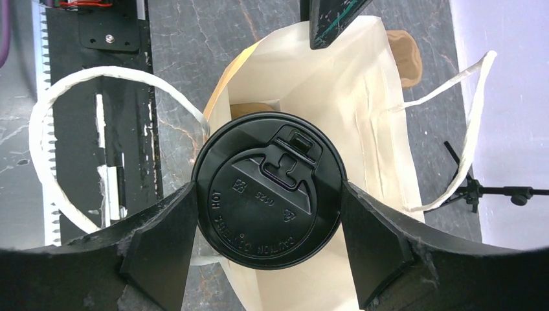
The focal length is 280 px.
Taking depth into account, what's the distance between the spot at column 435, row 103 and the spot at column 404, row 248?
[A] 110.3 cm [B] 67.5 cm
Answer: B
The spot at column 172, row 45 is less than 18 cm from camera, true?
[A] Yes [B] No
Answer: B
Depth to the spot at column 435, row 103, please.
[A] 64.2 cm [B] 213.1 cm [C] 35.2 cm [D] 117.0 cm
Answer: A
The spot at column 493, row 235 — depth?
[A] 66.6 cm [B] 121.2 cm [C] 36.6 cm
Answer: A
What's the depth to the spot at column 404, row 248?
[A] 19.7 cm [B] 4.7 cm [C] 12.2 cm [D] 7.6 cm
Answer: D
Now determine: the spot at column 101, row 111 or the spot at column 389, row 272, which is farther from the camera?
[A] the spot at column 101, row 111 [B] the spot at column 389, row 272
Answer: A
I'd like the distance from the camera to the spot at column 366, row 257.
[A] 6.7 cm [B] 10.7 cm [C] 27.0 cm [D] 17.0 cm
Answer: B
